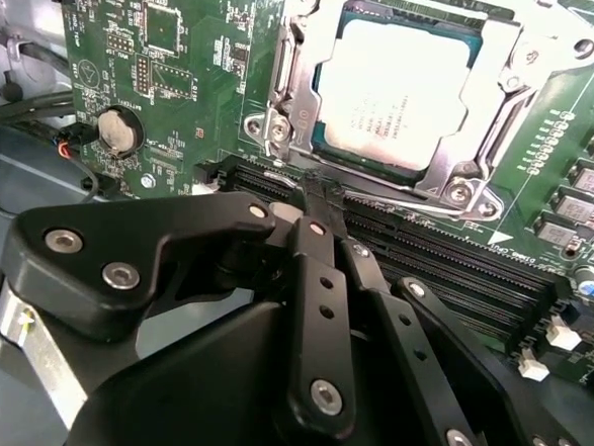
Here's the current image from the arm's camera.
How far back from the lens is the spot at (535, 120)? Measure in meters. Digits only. 0.128
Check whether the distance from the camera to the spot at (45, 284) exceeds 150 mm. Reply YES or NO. NO
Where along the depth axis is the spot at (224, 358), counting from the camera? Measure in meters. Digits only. 0.069
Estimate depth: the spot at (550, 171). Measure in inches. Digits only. 5.3
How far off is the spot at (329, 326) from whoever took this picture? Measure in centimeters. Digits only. 8.0
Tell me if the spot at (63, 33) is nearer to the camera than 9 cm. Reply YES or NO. NO
